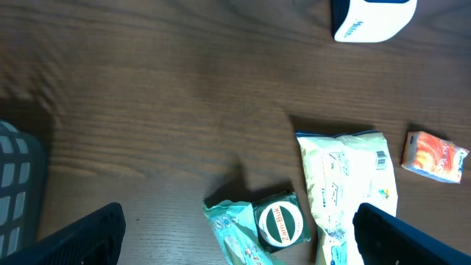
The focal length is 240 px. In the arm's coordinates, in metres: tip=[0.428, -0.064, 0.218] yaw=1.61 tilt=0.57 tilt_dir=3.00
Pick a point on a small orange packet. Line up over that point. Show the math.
Small orange packet: at (434, 157)
Spot straight below the gripper: (216, 176)
Gap right in the image ≈ 0.285 m
Gap up in the image ≈ 0.027 m
Image right, in the arm's axes = (cos(yaw), sin(yaw)) = (cos(1.61), sin(1.61)) = (-0.039, 0.999)
Image up, in the arm's axes = (-sin(yaw), cos(yaw)) = (-0.999, -0.039)
Move = gap right · image right + gap up · image up = 0.285 · (-0.039, 0.999) + 0.027 · (-0.999, -0.039) = (-0.038, 0.284) m
Goal = tip + move = (0.428, -0.064) + (-0.038, 0.284) = (0.390, 0.220) m
Distance to move = √((-0.038)² + 0.284²) = 0.287 m
Lined up before the move (within 0.02 m)? 0.287 ≥ 0.02, so no
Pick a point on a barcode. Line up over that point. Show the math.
Barcode: at (380, 154)
Spot straight below the gripper: (216, 176)
Gap right in the image ≈ 0.199 m
Gap up in the image ≈ 0.030 m
Image right, in the arm's axes = (cos(yaw), sin(yaw)) = (cos(1.61), sin(1.61)) = (-0.039, 0.999)
Image up, in the arm's axes = (-sin(yaw), cos(yaw)) = (-0.999, -0.039)
Move = gap right · image right + gap up · image up = 0.199 · (-0.039, 0.999) + 0.030 · (-0.999, -0.039) = (-0.038, 0.198) m
Goal = tip + move = (0.428, -0.064) + (-0.038, 0.198) = (0.390, 0.134) m
Distance to move = √((-0.038)² + 0.198²) = 0.202 m
Lined up before the move (within 0.02 m)? 0.202 ≥ 0.02, so no
